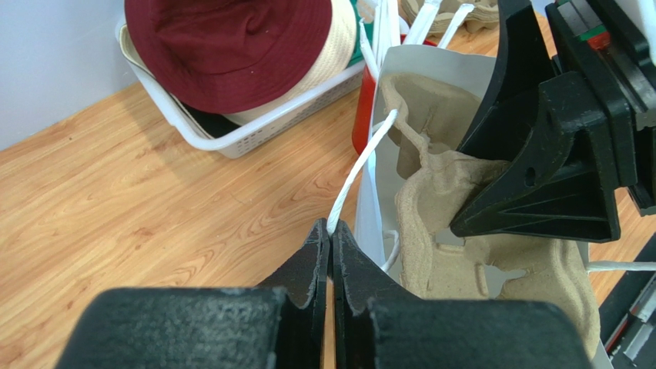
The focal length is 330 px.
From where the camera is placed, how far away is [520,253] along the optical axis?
19.0 centimetres

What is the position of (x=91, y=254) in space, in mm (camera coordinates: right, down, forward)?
(-312, 86, 424)

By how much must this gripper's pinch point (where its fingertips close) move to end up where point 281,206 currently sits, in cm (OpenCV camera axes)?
(-7.1, 0.8, 31.5)

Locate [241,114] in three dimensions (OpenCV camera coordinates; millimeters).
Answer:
(-122, -96, 440)

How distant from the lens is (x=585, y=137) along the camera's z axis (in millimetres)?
112

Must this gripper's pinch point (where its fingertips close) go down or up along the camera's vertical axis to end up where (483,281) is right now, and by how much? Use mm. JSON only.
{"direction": "down", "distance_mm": 38}

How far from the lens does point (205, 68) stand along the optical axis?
1.261 ft

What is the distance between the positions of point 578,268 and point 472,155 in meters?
0.08

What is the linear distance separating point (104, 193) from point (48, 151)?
0.379 feet

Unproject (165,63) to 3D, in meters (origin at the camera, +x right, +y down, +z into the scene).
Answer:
(-0.202, -0.149, 0.395)

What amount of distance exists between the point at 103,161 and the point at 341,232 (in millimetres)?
492

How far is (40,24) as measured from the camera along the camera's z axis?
15.79 inches

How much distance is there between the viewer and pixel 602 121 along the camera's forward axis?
0.10m

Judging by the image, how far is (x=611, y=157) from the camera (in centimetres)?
11.0

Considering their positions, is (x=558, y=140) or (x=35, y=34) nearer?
(x=558, y=140)

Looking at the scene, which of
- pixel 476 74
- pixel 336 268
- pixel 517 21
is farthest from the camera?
pixel 476 74

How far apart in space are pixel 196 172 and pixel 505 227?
0.42 m

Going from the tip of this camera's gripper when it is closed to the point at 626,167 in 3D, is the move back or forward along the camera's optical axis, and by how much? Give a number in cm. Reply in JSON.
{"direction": "back", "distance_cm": 3.6}

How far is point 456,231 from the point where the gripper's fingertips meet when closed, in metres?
0.09

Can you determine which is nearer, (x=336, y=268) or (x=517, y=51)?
(x=336, y=268)

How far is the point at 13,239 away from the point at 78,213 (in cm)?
7.8

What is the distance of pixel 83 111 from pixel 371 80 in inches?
17.74

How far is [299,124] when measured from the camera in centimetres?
52.2

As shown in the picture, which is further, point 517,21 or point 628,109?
point 517,21

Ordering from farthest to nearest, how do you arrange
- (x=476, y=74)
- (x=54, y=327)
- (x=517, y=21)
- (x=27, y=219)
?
(x=27, y=219), (x=54, y=327), (x=476, y=74), (x=517, y=21)

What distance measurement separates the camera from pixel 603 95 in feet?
0.32

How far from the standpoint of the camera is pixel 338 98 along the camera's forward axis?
1.747 feet
